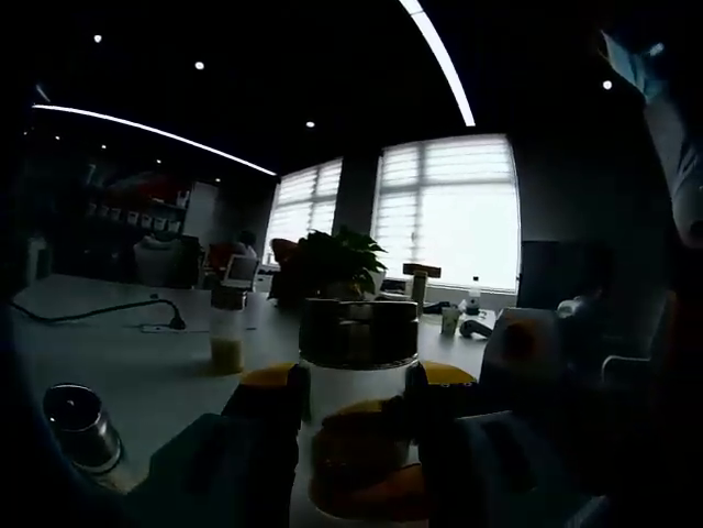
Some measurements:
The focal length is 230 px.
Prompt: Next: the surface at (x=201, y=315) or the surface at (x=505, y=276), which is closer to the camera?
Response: surface at (x=201, y=315)

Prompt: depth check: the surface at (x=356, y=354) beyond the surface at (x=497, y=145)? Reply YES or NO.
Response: NO

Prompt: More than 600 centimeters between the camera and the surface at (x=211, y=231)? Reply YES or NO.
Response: NO

